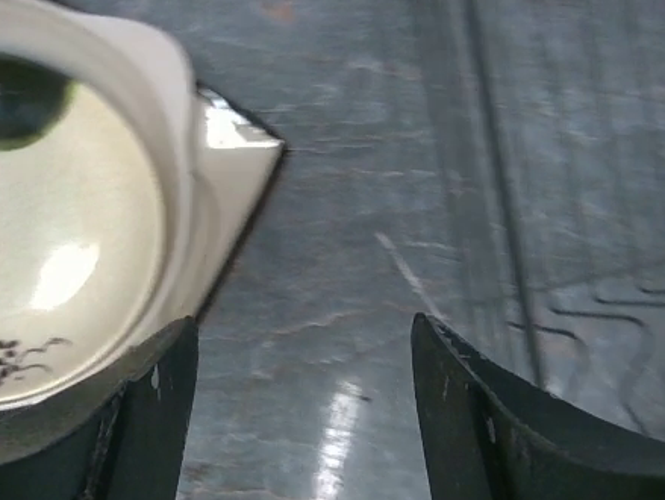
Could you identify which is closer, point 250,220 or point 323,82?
point 250,220

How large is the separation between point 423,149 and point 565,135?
9.5 centimetres

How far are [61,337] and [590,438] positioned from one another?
0.242 m

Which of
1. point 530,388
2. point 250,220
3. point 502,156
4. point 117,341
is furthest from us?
point 502,156

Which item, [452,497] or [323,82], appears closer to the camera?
[452,497]

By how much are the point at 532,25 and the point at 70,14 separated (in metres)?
0.265

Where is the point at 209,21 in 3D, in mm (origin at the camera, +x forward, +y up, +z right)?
(318, 123, -66)

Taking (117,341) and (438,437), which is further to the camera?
(117,341)

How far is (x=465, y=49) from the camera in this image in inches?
14.01

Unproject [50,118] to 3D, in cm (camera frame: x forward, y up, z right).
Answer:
(26.5, 6.0, -12.8)

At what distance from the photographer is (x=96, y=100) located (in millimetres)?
261

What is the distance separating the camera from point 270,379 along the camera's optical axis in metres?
0.314

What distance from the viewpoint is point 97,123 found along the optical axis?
0.264 meters

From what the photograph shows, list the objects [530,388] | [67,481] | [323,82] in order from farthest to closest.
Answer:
[323,82] > [530,388] > [67,481]

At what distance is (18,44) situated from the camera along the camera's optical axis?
254mm

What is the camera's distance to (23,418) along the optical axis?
0.276 feet

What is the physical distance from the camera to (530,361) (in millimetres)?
354

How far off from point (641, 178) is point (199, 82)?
0.914 ft

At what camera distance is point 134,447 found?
95 mm

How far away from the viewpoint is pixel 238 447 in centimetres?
30.7

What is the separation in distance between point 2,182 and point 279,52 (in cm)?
15.7

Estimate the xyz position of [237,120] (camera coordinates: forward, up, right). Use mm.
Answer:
(299, 65, -48)

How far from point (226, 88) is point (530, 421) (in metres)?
0.273
